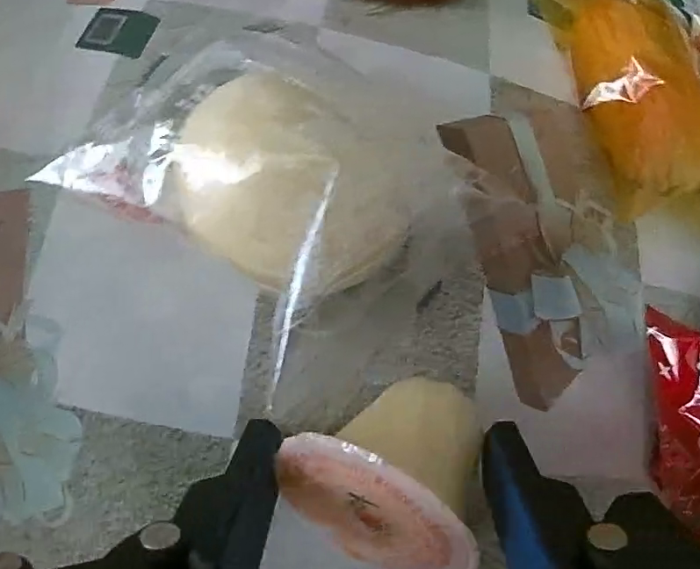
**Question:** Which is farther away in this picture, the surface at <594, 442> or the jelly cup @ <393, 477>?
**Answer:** surface at <594, 442>

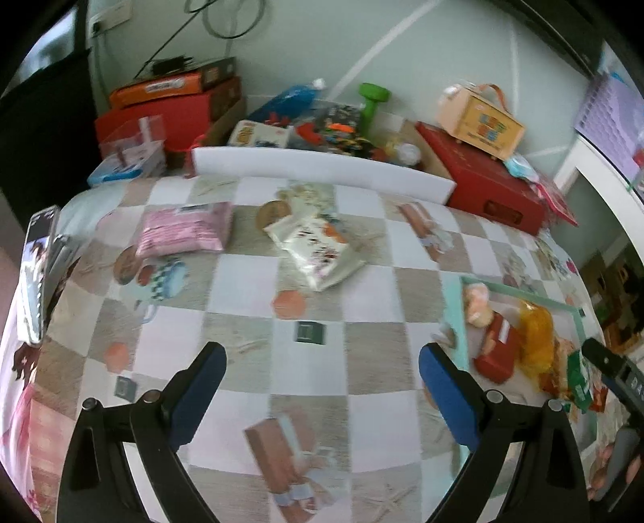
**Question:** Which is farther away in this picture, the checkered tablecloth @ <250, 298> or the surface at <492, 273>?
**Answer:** surface at <492, 273>

